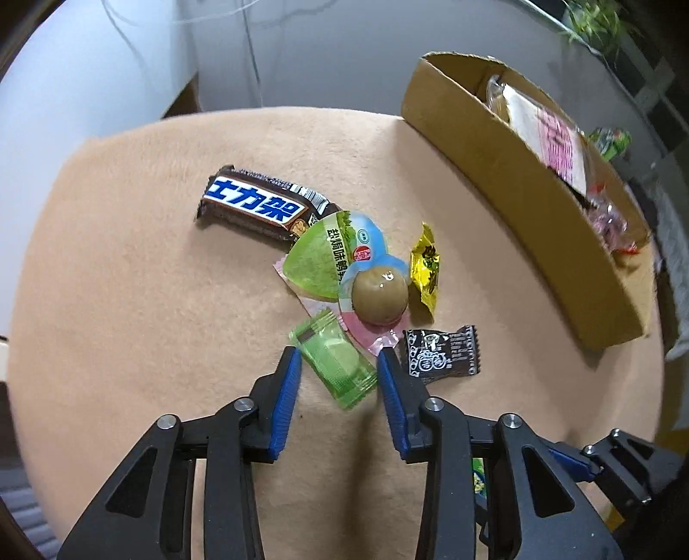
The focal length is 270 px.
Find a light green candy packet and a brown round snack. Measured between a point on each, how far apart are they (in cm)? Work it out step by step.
Light green candy packet: at (345, 372), depth: about 12.0 cm
Brown round snack: at (379, 290), depth: about 11.8 cm
Difference across the image: about 4.1 cm
Depth difference = 12.0 - 11.8 = 0.2 cm
Total distance = sqrt(difference across the image^2 + depth difference^2) = sqrt(4.1^2 + 0.2^2) = 4.1 cm
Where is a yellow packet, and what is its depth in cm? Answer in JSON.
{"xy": [424, 263], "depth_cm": 12.9}
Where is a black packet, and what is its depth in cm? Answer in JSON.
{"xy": [431, 354], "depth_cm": 12.2}
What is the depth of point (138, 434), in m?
0.096
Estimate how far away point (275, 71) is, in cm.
43.6
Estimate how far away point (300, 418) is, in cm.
11.4
